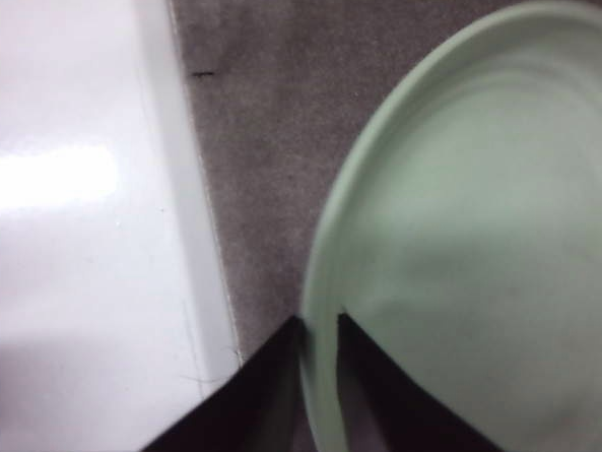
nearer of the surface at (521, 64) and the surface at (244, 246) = surface at (521, 64)
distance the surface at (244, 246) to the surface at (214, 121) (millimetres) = 54
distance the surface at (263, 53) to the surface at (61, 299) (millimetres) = 130
